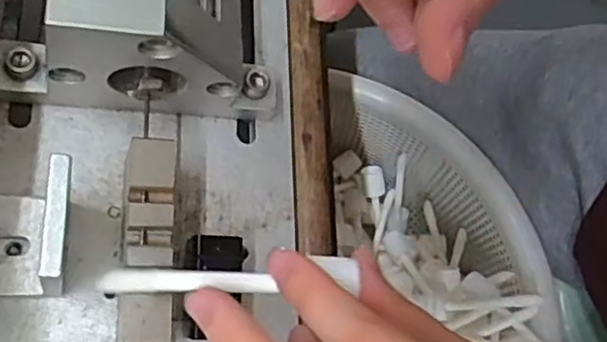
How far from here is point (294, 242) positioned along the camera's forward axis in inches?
10.62

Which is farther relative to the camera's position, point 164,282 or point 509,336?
point 509,336

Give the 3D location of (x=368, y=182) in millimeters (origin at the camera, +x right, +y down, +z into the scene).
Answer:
(52, 9, 535)

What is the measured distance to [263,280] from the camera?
0.21 m

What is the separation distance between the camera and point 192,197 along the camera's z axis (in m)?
0.26

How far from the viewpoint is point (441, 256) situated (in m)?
0.54

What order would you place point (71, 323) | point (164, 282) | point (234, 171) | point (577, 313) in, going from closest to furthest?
point (164, 282)
point (71, 323)
point (234, 171)
point (577, 313)

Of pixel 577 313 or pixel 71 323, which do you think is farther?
pixel 577 313

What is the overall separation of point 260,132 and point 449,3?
5.22 inches

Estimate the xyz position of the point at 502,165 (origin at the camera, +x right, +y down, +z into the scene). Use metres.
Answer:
(0.138, -0.004, 0.462)

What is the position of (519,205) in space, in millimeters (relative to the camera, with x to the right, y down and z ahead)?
(149, 24, 461)

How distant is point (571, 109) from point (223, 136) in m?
0.26

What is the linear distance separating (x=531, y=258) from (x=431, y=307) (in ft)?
0.25

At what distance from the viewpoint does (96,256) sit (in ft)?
0.80

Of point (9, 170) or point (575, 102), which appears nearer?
point (9, 170)

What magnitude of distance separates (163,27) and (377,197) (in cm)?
35.9

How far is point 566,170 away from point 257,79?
0.845 feet

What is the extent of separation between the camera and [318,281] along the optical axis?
0.19 metres

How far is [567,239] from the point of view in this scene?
44.9 cm

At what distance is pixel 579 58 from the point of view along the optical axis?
441 millimetres

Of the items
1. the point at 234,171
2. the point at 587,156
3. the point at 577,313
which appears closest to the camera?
the point at 234,171

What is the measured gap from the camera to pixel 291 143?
28.2cm

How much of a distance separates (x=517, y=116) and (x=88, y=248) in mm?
311
